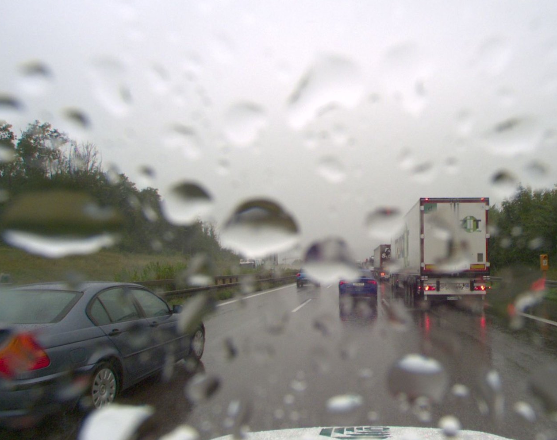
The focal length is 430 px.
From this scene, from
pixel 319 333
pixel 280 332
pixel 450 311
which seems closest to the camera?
pixel 319 333

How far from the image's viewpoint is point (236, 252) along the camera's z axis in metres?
42.3

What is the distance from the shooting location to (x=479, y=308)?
36134mm

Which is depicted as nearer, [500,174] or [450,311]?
[500,174]

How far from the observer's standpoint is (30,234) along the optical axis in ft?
242

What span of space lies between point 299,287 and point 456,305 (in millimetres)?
15115

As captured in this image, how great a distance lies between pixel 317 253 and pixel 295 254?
7.03ft

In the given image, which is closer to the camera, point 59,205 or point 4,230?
point 4,230

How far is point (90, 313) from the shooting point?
487 centimetres

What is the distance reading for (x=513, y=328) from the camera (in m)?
13.9

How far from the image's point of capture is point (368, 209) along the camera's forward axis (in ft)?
148

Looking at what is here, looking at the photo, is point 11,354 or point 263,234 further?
point 263,234

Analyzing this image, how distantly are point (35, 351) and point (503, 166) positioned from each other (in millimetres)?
15092

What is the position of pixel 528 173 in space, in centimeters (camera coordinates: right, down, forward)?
(899, -167, 1428)

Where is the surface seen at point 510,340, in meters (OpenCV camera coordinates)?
(8.36, 4.24, 13.90)

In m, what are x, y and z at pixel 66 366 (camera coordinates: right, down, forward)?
(-1.77, 1.26, 3.94)

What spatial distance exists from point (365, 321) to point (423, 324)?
338 centimetres

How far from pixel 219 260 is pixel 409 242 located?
2868 centimetres

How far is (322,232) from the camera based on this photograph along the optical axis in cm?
4241

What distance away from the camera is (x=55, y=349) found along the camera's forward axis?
3878 millimetres

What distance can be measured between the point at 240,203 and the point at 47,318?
127 ft

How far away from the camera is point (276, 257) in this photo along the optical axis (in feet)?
139

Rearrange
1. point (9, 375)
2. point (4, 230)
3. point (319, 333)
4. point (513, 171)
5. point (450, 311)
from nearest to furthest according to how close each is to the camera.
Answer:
point (9, 375), point (319, 333), point (513, 171), point (450, 311), point (4, 230)
